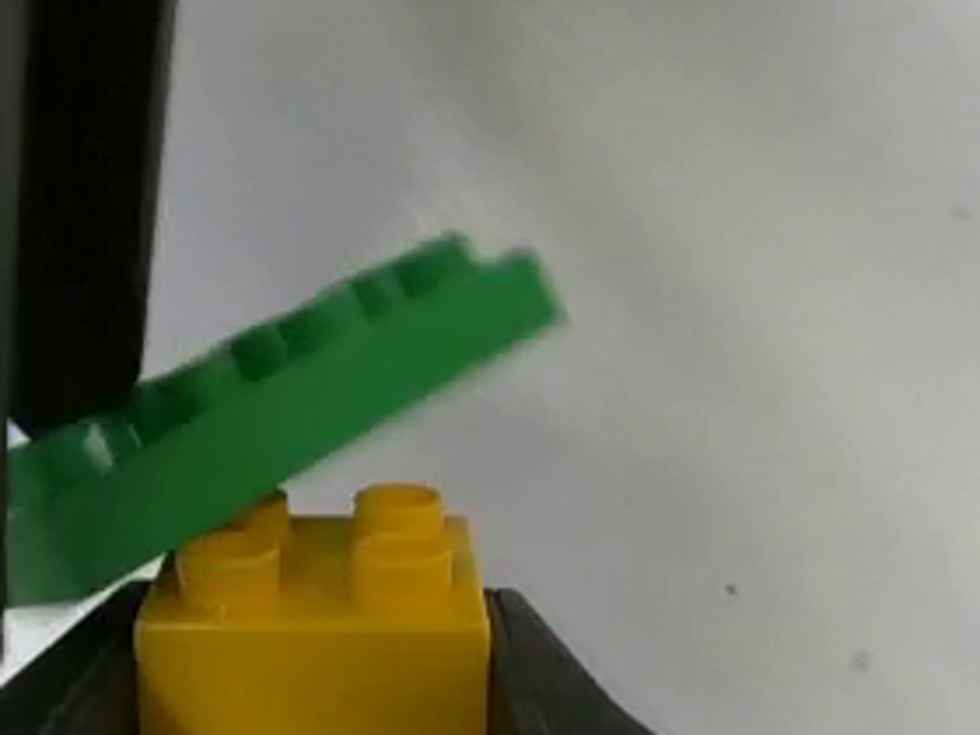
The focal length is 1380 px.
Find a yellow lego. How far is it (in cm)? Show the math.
Pixel: (316, 645)
Edge pixels: (138, 651), (488, 651)
Apparent size = 488 - 138 = 350 px
Real size: about 3.0 cm
Distance = focal length * real size / apparent size = 1380 * 3.0 / 350 = 11.8 cm
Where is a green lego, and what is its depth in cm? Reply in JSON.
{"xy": [229, 425], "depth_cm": 12.6}
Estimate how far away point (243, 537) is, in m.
0.13
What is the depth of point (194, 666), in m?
0.12
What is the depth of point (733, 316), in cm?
25.9
